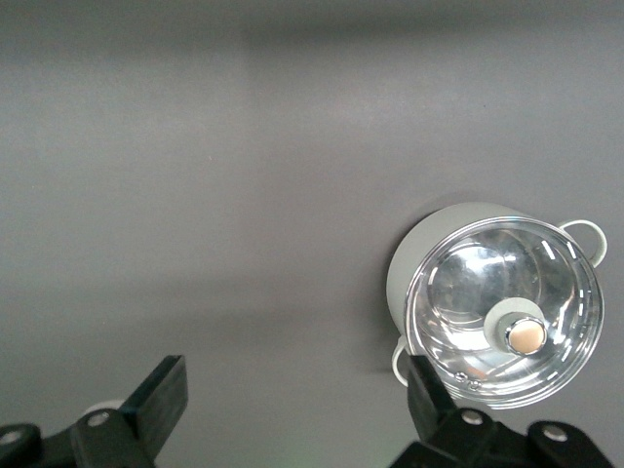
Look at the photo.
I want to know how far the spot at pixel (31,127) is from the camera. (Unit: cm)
54.5

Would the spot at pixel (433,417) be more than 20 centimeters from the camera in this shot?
No

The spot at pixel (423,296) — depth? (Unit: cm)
54.9

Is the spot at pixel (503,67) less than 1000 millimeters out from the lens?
Yes

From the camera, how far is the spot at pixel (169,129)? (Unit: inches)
21.5

